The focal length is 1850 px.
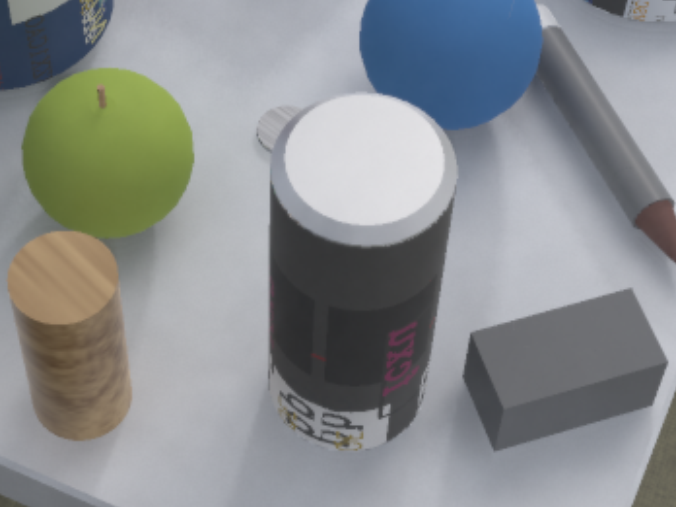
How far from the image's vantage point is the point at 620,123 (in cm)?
67.7

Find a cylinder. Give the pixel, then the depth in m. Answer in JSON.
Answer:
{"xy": [72, 333], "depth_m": 0.558}

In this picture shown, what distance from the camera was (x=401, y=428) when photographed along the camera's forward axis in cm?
61.5

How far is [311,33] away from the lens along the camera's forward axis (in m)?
0.71

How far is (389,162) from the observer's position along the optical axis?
20.42 inches

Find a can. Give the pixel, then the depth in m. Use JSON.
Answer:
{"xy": [356, 267], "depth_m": 0.518}

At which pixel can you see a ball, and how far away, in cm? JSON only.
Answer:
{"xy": [451, 35], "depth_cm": 64.0}

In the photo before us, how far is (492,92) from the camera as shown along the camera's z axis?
0.65 meters
